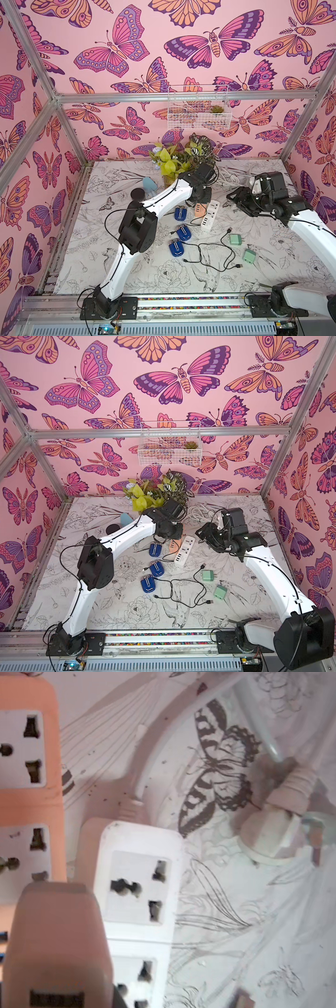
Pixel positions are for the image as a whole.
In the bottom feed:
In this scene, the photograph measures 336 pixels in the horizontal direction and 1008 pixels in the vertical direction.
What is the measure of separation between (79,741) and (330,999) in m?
0.259

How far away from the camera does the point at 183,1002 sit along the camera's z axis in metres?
0.225

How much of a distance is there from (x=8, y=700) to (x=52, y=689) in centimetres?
2.1

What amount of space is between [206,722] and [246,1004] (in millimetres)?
178

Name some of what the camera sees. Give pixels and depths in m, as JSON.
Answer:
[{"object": "pink adapter", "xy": [55, 939], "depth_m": 0.073}, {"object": "orange power strip", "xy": [8, 784], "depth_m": 0.126}]

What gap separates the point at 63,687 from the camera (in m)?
0.164

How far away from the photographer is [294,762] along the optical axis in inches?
9.37

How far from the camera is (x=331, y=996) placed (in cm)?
29.5

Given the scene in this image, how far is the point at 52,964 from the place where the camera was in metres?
0.067

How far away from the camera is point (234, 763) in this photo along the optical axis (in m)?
0.231

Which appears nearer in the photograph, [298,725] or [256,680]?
[256,680]

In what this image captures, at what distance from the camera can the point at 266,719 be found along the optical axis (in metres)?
0.239

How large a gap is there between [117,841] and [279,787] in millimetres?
114

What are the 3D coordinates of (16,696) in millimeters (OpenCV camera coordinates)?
(-66, -61, 125)

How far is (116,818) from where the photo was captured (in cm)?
18.9

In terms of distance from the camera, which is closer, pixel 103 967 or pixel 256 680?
pixel 103 967

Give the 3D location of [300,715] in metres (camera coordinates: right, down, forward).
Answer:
(0.083, -0.080, 0.255)

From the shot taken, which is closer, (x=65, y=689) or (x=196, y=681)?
(x=65, y=689)
